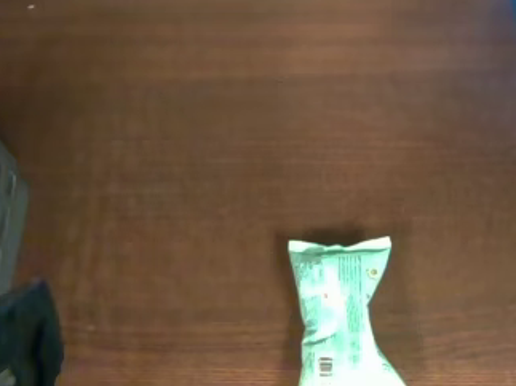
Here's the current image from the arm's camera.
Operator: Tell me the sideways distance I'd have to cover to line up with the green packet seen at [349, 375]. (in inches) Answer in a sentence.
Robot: The left/right gap between the gripper fingers and the green packet seen at [349, 375] measures 0.9 inches right.
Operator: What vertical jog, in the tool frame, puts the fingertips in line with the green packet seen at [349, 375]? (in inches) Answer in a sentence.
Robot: In the gripper frame, the vertical correction needed to align with the green packet seen at [349, 375] is 10.4 inches down.
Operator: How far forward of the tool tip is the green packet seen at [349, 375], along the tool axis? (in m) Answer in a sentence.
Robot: In the gripper's forward direction, the gap from the tips to the green packet seen at [349, 375] measures 0.191 metres.
